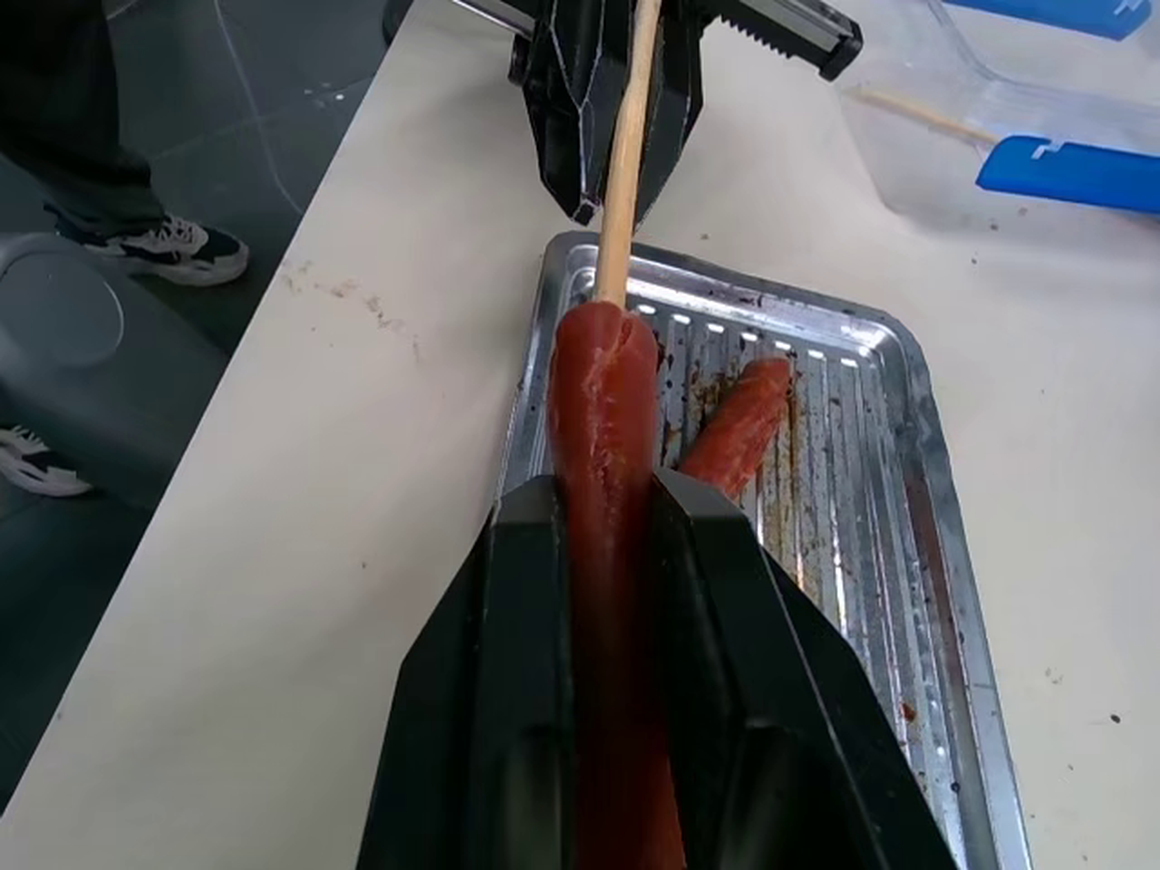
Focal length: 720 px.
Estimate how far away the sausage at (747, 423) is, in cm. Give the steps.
Physical size: about 1.7 cm
Edge pixels: (720, 407), (771, 438)
Apparent size = sqrt((771 - 720)^2 + (438 - 407)^2) = 60 px
Depth = focal length * physical size / apparent size = 720 * 1.7 / 60 = 20.4 cm
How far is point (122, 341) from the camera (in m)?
0.333
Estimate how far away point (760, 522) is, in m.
0.203
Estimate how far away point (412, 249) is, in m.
0.232
